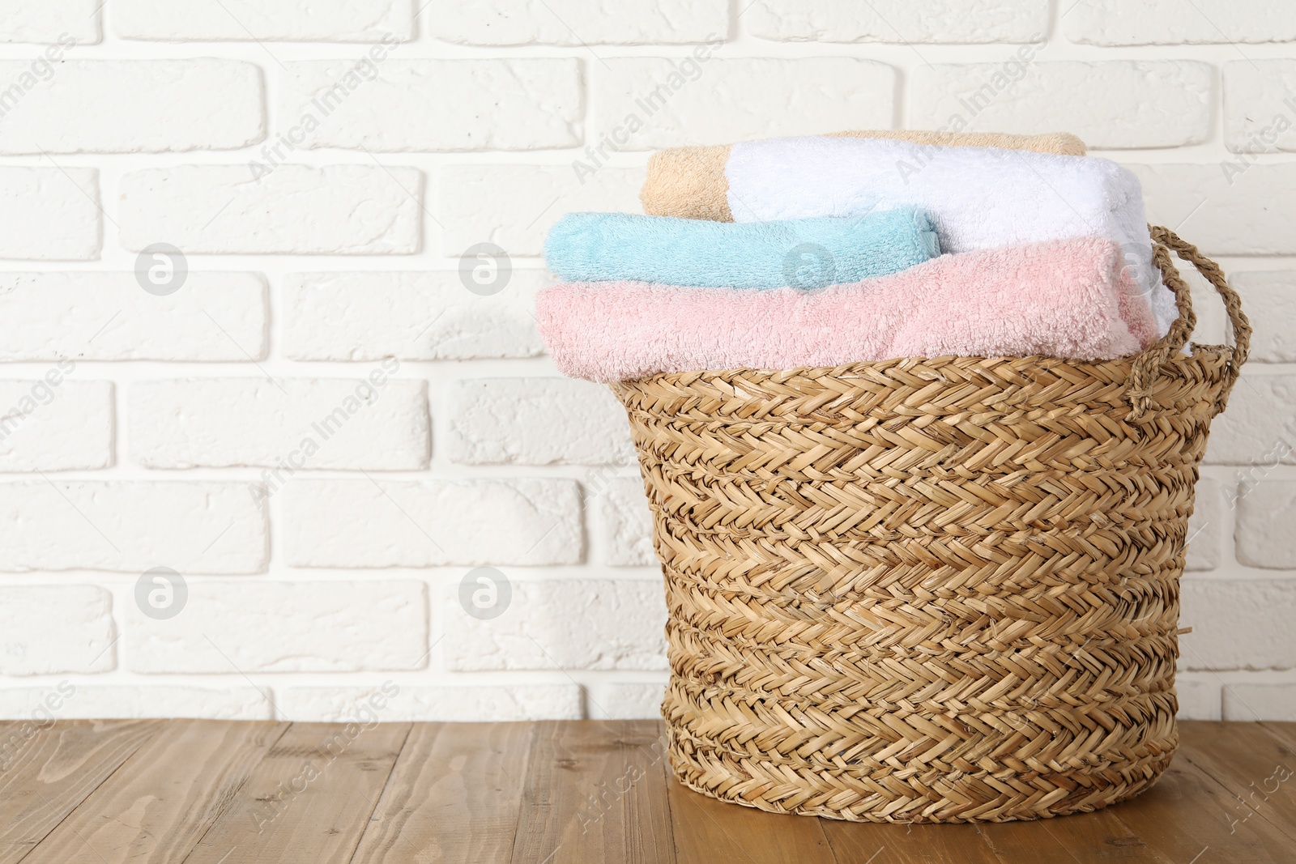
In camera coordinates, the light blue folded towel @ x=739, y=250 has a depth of 1021mm.
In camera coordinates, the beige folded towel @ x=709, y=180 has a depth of 1106mm.
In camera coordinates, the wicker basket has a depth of 991mm.
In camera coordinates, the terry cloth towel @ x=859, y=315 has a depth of 969mm.
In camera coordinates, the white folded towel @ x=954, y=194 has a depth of 1015mm.
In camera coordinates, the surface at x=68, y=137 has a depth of 1280mm.
